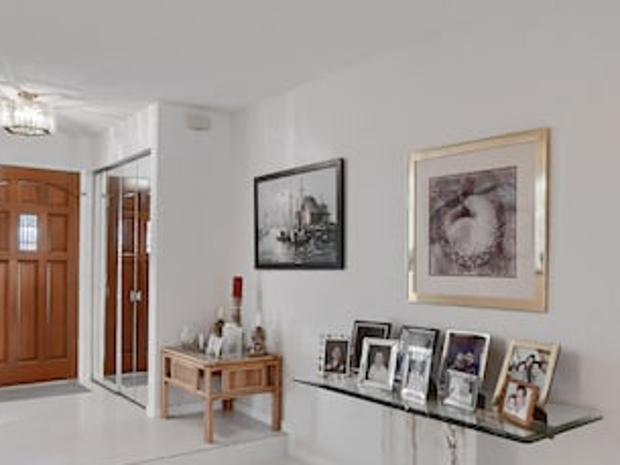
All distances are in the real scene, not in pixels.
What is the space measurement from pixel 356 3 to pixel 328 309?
5.74 ft

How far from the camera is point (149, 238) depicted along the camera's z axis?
467cm

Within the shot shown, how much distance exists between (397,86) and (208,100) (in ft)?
5.26

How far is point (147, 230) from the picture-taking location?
5.16 metres

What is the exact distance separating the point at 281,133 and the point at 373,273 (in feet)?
4.27

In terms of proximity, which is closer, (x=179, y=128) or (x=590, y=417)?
(x=590, y=417)

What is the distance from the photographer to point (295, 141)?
399cm

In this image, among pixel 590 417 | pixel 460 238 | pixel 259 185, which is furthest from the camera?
pixel 259 185

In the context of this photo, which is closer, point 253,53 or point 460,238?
point 460,238

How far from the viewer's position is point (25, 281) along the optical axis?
528 centimetres

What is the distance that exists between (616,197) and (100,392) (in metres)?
4.27

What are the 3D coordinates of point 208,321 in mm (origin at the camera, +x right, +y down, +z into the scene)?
(-767, 686, 4511)

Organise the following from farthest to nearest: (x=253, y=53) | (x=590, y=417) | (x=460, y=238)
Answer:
(x=253, y=53), (x=460, y=238), (x=590, y=417)

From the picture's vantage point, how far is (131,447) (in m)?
3.55

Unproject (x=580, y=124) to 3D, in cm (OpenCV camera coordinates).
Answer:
(109, -43, 245)

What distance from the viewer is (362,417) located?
3364 millimetres

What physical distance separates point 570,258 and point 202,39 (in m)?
2.11

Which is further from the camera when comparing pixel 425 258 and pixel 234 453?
pixel 234 453

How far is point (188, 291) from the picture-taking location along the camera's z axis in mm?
4416

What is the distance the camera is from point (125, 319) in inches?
210

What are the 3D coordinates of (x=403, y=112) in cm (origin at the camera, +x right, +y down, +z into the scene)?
(49, -62, 322)

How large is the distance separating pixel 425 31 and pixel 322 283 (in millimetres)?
1553

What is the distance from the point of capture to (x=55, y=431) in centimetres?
388
